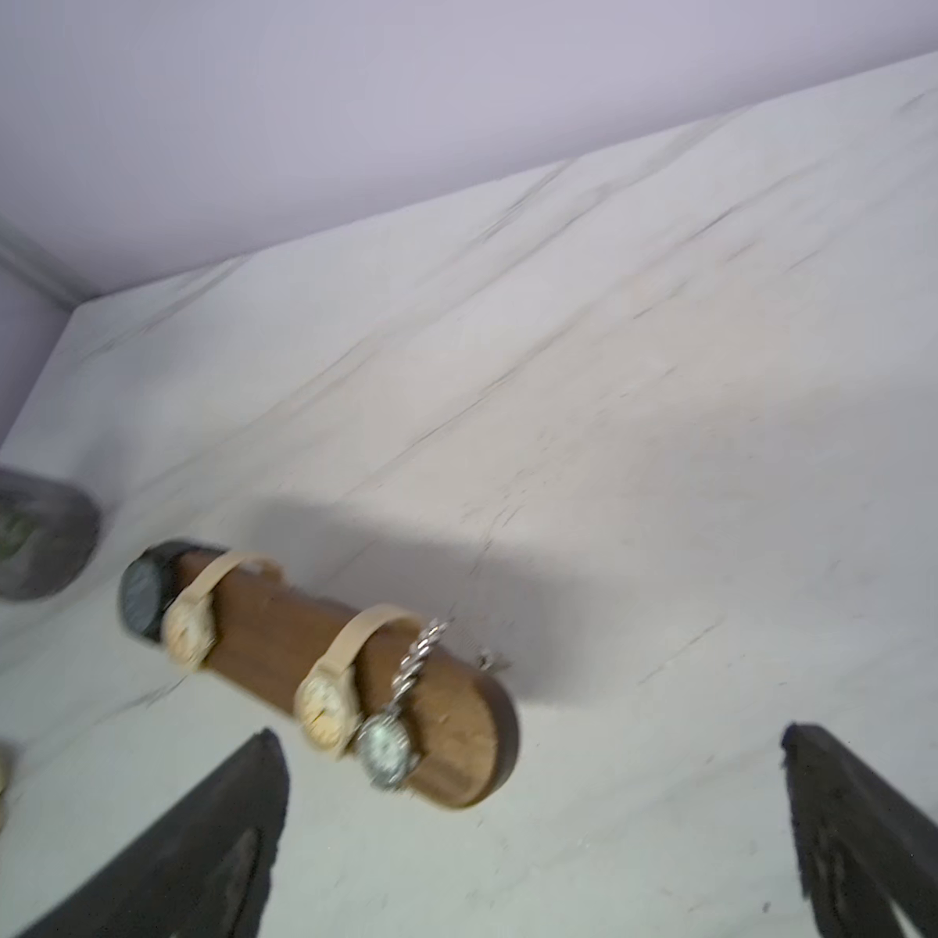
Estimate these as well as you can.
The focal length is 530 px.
The forward distance from the fingertips along the gripper's pointing direction to the silver jewelled watch at (386, 747) is 8 cm.
With respect to the fingers, the silver jewelled watch at (386, 747) is located on the left.
To line the gripper up with the dark watch at (152, 584), it needs to move 21 cm to the left.
Along the tool axis, the dark watch at (152, 584) sits beyond the tool tip by 17 cm.
